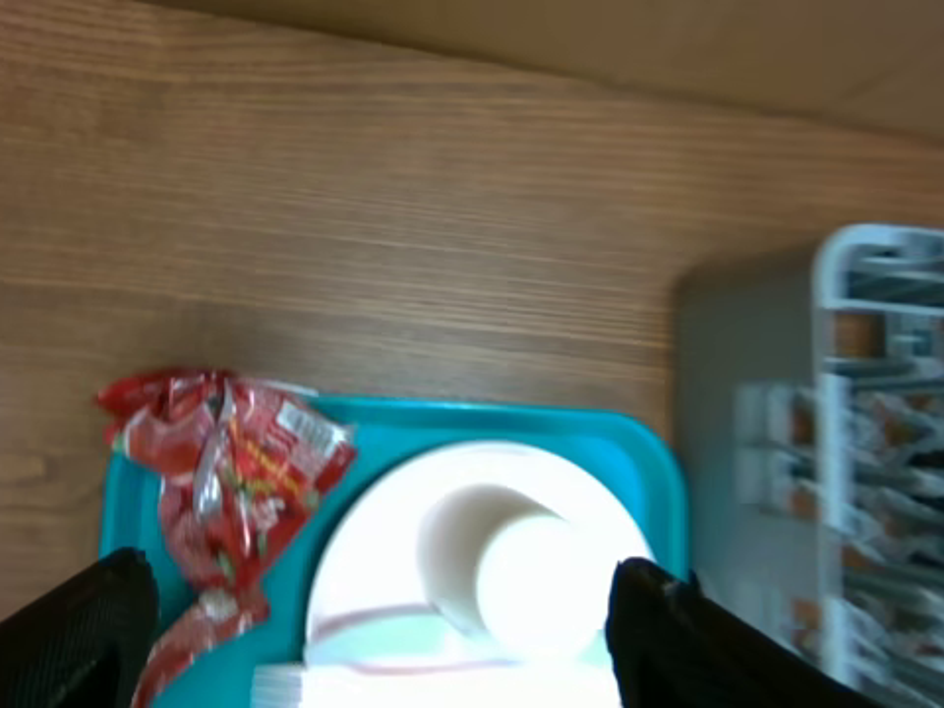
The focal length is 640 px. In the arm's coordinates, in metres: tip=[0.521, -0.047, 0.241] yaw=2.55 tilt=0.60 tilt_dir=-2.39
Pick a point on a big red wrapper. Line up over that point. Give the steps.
Big red wrapper: pixel (248, 453)
Spot straight below the gripper: (311, 482)
Offset right in the picture ≈ -0.030 m
Offset up in the picture ≈ 0.015 m
Picture right, in the arm's axes = (cos(yaw), sin(yaw)) = (cos(2.55), sin(2.55)) = (-0.830, 0.558)
Picture up, in the arm's axes = (-sin(yaw), cos(yaw)) = (-0.558, -0.830)
Move = offset right × picture right + offset up × picture up = -0.030 × (-0.830, 0.558) + 0.015 × (-0.558, -0.830) = (0.017, -0.029) m
Goal = tip + move = (0.521, -0.047) + (0.017, -0.029) = (0.538, -0.076) m
Length of the move = √(0.017² + (-0.029)²) = 0.034 m
Lined up before the move (within 0.02 m)? 0.034 ≥ 0.02, so no
